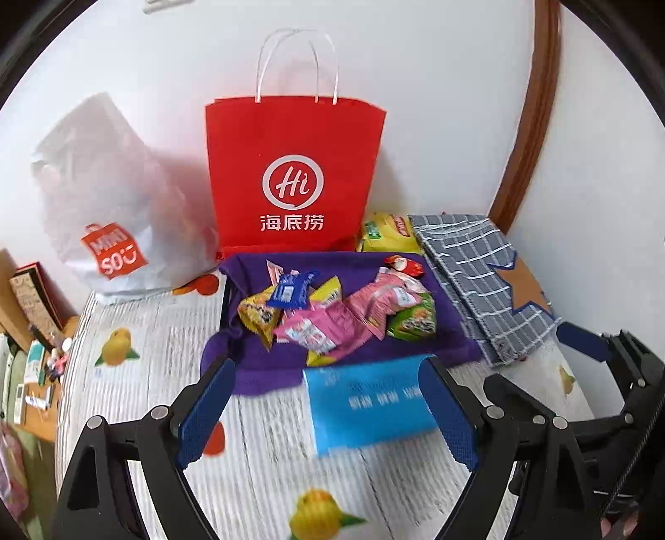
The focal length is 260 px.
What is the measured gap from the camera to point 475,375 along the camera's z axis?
1.033 ft

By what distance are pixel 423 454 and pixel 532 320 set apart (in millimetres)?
345

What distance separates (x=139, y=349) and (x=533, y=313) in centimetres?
68.0

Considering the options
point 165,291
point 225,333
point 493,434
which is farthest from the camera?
point 165,291

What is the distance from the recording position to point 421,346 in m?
0.341

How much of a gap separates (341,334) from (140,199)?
0.973 feet

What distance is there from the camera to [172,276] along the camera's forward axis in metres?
0.340

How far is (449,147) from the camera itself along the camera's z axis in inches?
19.01

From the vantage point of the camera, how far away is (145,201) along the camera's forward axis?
0.248m

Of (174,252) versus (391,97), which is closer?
(174,252)

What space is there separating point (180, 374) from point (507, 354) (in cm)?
45.5

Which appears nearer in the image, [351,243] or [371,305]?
[371,305]

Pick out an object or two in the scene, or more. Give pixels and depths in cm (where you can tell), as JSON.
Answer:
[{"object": "white plastic bag", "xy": [110, 199]}, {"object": "red packet", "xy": [403, 263], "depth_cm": 39.9}, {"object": "blue packet", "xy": [292, 287], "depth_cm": 31.0}, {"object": "purple cloth-lined basket", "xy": [256, 371]}, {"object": "red paper bag", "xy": [294, 174], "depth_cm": 32.9}, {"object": "blue box", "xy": [369, 405], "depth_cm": 21.7}]

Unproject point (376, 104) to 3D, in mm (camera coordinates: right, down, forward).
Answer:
(81, -304, 396)

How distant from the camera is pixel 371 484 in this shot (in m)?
0.199

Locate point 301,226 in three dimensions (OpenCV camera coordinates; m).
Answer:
(-0.047, -0.066, 0.388)

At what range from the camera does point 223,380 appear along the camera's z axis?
92 mm

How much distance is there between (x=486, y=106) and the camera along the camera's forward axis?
0.421 m
